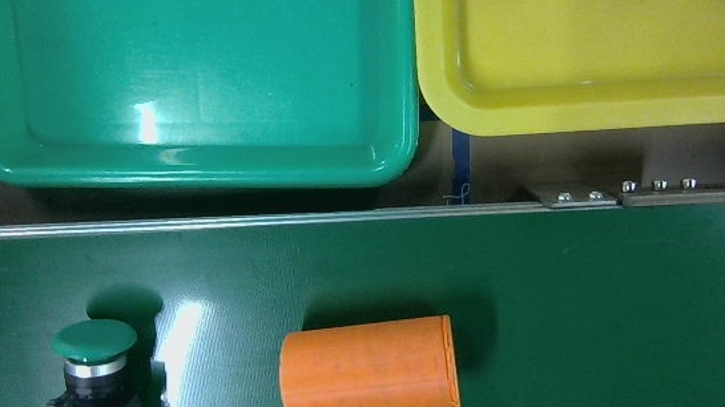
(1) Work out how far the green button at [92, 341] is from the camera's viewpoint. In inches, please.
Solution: Estimated at 12.0 in.
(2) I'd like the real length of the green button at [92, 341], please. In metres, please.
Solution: 0.039 m or so.
